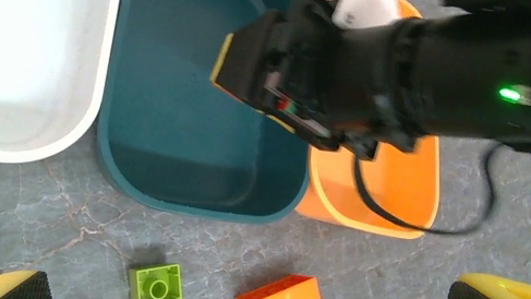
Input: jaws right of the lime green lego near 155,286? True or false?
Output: true
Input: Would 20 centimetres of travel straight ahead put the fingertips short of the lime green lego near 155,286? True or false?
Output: false
